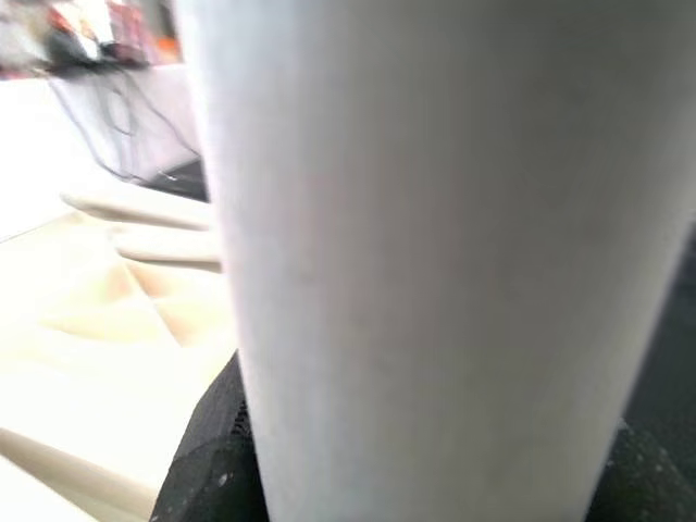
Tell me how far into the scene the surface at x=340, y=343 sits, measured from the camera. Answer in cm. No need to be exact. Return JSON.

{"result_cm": 5}

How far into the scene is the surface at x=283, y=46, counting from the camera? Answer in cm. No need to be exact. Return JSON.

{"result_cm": 4}

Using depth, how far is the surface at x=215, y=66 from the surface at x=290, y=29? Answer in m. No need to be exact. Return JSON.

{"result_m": 0.01}

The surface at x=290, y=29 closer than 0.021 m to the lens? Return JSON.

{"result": false}

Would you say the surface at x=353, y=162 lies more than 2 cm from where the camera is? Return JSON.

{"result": true}

